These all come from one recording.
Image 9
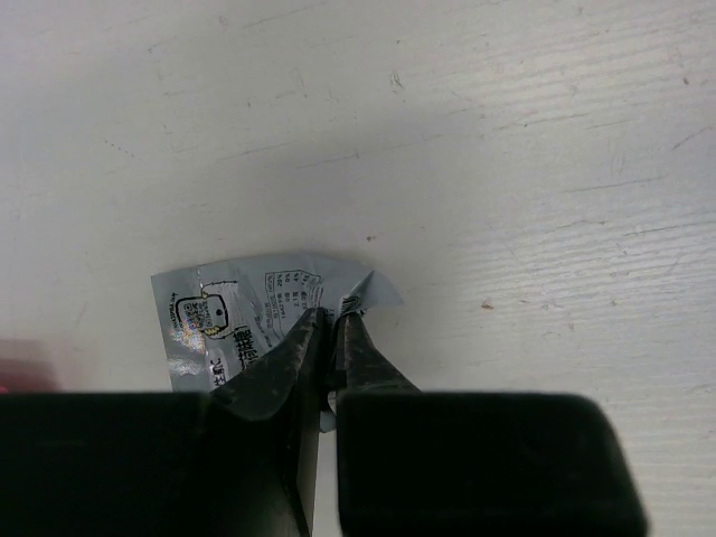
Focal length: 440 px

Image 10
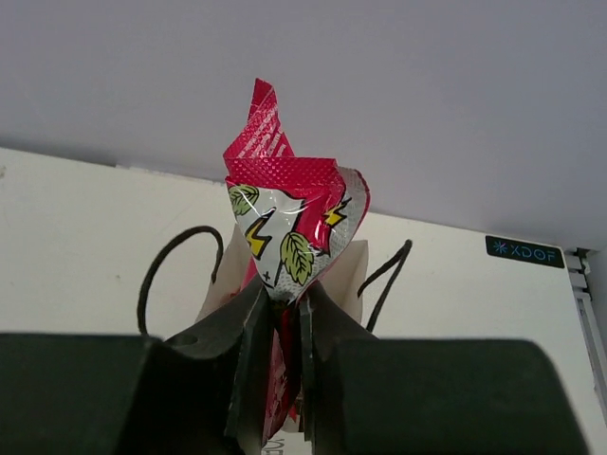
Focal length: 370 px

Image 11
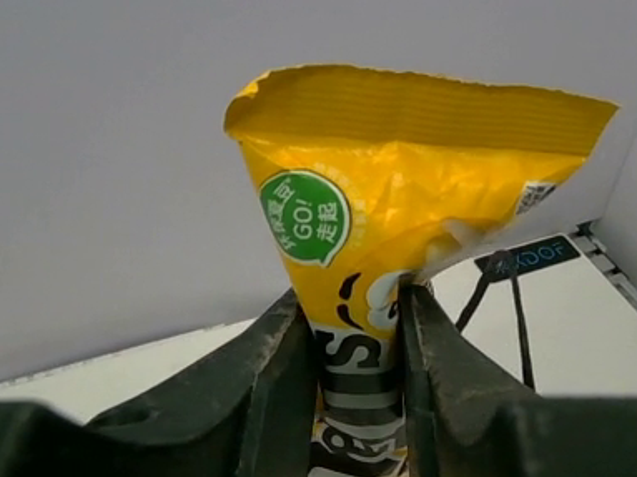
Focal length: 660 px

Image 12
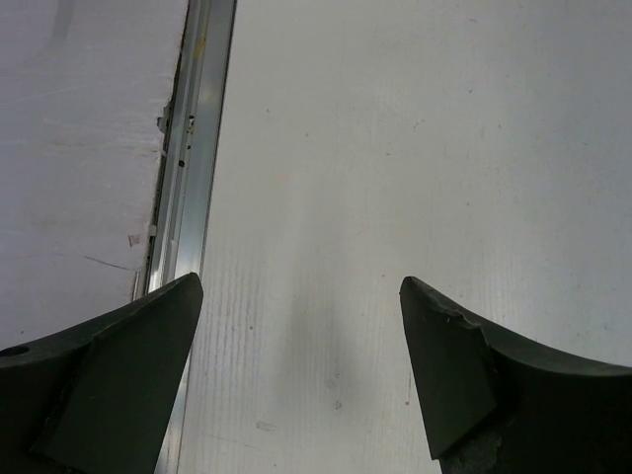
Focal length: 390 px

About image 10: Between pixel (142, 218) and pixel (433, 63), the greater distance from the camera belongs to pixel (142, 218).
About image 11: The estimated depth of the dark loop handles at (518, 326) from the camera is 56 centimeters.
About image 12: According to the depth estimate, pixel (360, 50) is 32 centimeters from the camera.
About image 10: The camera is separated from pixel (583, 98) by 35 centimeters.
